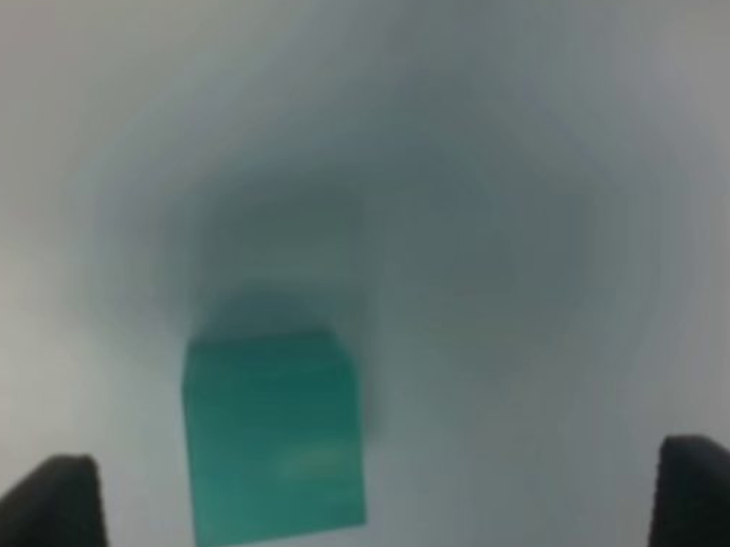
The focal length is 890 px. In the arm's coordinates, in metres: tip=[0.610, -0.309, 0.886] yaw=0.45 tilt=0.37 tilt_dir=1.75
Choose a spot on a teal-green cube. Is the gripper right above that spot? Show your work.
Teal-green cube: at (269, 401)
Going straight down, the gripper lands at: (300, 382)
Gap right in the image ≈ -0.007 m
Gap up in the image ≈ -0.003 m
Image right, in the arm's axes = (cos(yaw), sin(yaw)) = (cos(0.45), sin(0.45)) = (0.900, 0.435)
Image up, in the arm's axes = (-sin(yaw), cos(yaw)) = (-0.435, 0.900)
Move = gap right × image right + gap up × image up = -0.007 × (0.900, 0.435) + (-0.003) × (-0.435, 0.900) = (-0.005, -0.006) m
New position = tip + move = (0.610, -0.309) + (-0.005, -0.006) = (0.605, -0.315) m
Distance to move = √((-0.005)² + (-0.006)²) = 0.008 m
Lined up (within 0.02 m)? 0.008 < 0.02, so yes
